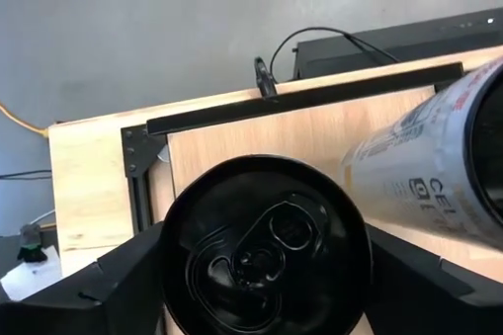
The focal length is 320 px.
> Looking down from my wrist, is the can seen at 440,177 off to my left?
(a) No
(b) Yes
(a)
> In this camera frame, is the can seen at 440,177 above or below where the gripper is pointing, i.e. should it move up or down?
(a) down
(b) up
(b)
